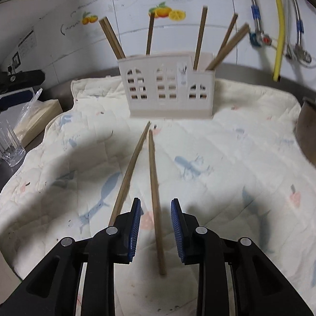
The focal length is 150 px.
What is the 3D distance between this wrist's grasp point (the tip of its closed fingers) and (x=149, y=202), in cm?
5.1

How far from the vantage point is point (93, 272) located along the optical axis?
0.045 meters

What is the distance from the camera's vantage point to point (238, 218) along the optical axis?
0.144 meters

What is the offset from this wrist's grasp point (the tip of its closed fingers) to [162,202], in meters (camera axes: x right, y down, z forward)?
(0.008, 0.011, 0.046)

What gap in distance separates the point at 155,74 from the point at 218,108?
0.180m

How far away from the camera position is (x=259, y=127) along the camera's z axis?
27.3 cm

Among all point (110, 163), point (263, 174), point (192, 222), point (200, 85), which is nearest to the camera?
point (192, 222)

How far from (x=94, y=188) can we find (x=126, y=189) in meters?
0.050

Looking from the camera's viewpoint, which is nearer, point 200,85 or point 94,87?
point 200,85

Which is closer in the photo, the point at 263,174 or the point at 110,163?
the point at 263,174

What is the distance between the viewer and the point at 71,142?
30.4 cm

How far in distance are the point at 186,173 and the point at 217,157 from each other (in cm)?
5.9

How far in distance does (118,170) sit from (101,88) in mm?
330

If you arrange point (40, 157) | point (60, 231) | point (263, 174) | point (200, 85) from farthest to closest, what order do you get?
point (40, 157), point (200, 85), point (263, 174), point (60, 231)

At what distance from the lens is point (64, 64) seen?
1.365 ft

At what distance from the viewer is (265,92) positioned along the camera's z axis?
304 mm

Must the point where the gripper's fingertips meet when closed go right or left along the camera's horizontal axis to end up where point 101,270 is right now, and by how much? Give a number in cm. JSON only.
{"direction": "left", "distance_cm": 2.1}

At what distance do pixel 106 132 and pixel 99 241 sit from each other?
0.278 metres

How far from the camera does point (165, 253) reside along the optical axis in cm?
12.6

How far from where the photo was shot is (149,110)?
12.53 inches

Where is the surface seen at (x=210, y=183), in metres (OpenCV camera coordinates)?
(0.069, 0.033, 0.186)

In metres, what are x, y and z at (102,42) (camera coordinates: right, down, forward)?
(-0.171, -0.374, 0.346)

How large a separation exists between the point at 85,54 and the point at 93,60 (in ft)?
0.143

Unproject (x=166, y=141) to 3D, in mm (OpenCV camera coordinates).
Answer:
(16, -29, 260)

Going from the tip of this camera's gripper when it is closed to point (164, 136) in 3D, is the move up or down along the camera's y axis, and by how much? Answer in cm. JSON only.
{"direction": "up", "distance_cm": 8.3}

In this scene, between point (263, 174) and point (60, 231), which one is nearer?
point (60, 231)

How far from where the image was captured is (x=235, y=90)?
332 mm
